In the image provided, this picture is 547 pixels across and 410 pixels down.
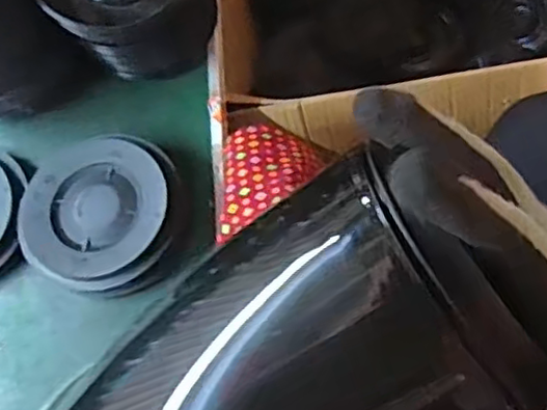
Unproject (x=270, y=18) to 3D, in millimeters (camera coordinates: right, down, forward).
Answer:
(-4, -293, 1018)

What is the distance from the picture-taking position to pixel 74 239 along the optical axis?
1.851 ft

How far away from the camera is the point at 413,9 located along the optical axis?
0.865 m

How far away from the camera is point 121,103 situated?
0.650m

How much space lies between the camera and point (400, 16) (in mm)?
866

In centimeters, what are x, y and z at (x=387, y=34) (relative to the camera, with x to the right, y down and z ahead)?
(15.5, -23.3, 86.7)

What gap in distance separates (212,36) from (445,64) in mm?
394

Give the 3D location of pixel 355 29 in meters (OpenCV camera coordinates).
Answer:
(0.110, -0.237, 0.863)

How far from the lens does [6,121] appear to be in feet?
2.115

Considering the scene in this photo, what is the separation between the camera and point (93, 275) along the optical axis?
556mm

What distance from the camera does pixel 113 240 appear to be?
561 mm

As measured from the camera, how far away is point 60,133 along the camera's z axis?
25.01 inches

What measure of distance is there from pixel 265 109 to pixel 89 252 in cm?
19.4

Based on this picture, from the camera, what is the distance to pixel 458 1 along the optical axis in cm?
84.1
